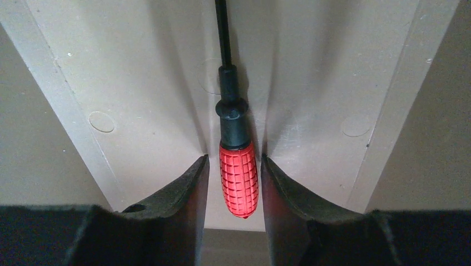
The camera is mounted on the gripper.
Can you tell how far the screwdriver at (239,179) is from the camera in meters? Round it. 0.14 m
